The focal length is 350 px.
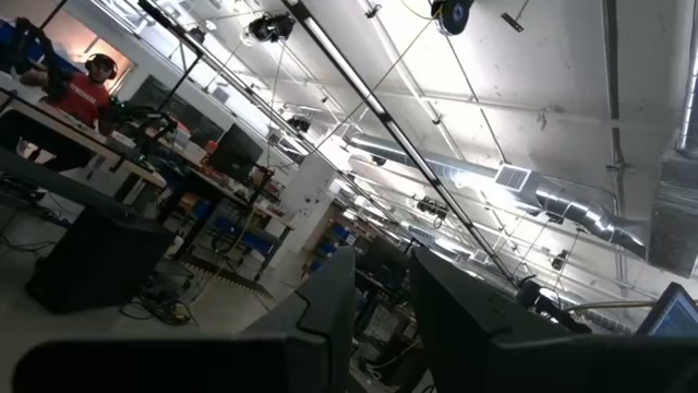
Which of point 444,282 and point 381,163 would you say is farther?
point 381,163

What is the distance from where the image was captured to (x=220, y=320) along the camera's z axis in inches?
120.21

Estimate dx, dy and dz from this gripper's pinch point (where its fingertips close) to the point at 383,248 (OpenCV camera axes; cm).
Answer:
(40.2, 61.7, 454.8)

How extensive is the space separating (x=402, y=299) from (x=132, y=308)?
3293mm

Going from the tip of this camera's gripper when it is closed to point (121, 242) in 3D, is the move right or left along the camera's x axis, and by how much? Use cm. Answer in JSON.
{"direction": "left", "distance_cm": 131.7}

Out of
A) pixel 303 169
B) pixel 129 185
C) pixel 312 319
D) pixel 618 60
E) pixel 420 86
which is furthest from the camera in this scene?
pixel 303 169

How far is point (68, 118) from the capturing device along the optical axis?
206.7 cm

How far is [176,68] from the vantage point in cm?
490.7

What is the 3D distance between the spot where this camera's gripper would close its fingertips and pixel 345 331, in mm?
35

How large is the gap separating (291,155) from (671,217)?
15.967 feet

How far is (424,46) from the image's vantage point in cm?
342.3

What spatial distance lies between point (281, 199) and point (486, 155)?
292.1cm

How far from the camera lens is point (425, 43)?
3385 millimetres

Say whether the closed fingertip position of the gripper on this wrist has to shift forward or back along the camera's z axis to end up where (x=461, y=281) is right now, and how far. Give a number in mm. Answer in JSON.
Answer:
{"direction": "back", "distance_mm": 30}

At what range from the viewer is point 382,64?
4.042m

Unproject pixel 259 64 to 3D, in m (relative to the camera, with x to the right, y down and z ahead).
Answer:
(-1.471, -2.134, 5.578)

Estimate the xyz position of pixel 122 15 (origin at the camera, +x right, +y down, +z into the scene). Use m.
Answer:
(-2.976, -2.388, 4.540)

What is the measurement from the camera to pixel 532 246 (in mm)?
5505

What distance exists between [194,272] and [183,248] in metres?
0.328

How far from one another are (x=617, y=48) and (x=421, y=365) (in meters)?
3.436

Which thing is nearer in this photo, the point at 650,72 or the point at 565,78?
the point at 650,72

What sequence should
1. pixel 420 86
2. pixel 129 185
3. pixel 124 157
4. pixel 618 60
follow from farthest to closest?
pixel 420 86
pixel 129 185
pixel 618 60
pixel 124 157

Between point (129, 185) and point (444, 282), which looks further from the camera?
point (129, 185)

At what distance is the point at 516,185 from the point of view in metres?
3.902

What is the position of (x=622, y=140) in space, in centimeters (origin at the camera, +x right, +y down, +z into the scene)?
(235.5, -51.9, 305.0)

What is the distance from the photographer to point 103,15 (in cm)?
439.6

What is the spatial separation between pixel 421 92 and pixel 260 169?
2.053m
